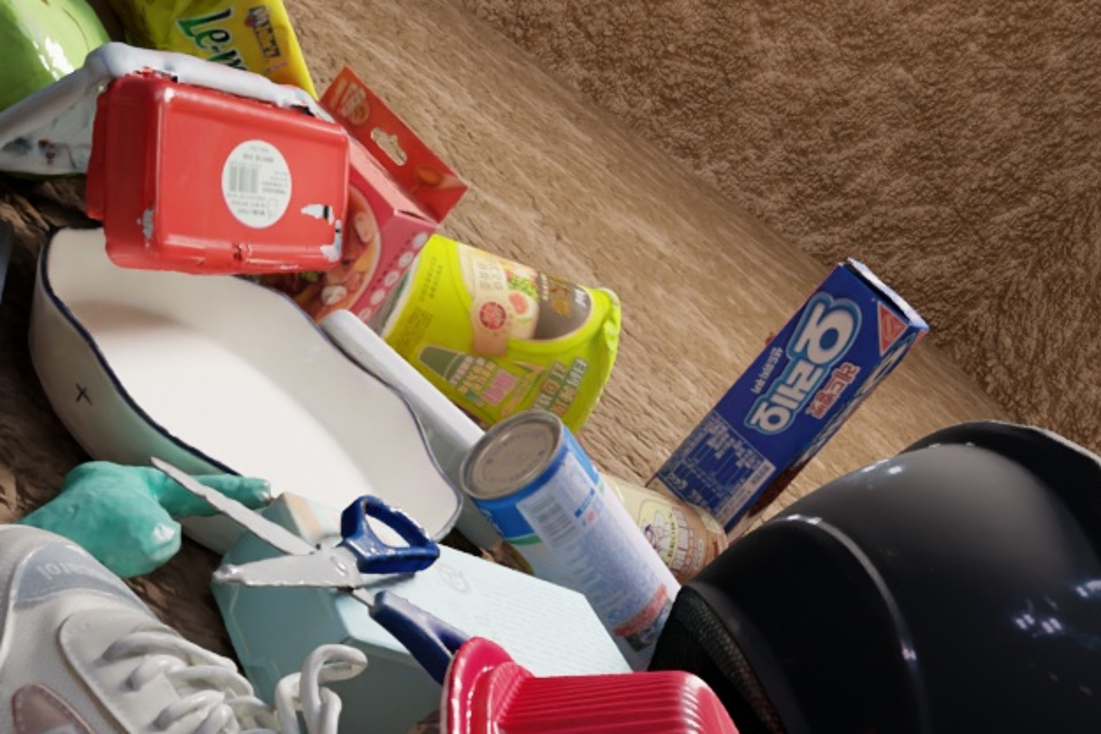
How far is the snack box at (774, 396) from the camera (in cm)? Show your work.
Edge pixels: (891, 289), (694, 507)
Real size ≈ 16.7 cm
Size in pixels = sqrt((891 - 694)^2 + (507 - 289)^2) = 294 px
Focal length ≈ 1610 px
Distance from the camera = focal length * real size / size in pixels = 1610 * 16.7 / 294 = 91.5 cm
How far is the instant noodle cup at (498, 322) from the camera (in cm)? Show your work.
Edge pixels: (387, 306), (609, 376)
Real size ≈ 13.1 cm
Size in pixels = sqrt((609 - 387)^2 + (376 - 306)^2) = 233 px
Distance from the camera = focal length * real size / size in pixels = 1610 * 13.1 / 233 = 90.5 cm
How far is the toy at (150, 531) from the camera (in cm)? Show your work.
Edge pixels: (20, 520), (271, 492)
Real size ≈ 8.5 cm
Size in pixels = sqrt((271 - 20)^2 + (520 - 492)^2) = 253 px
Distance from the camera = focal length * real size / size in pixels = 1610 * 8.5 / 253 = 54.1 cm
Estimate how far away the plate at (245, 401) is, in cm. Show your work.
Edge pixels: (28, 346), (459, 494)
Real size ≈ 19.2 cm
Size in pixels = sqrt((459 - 28)^2 + (494 - 346)^2) = 456 px
Distance from the camera = focal length * real size / size in pixels = 1610 * 19.2 / 456 = 67.8 cm
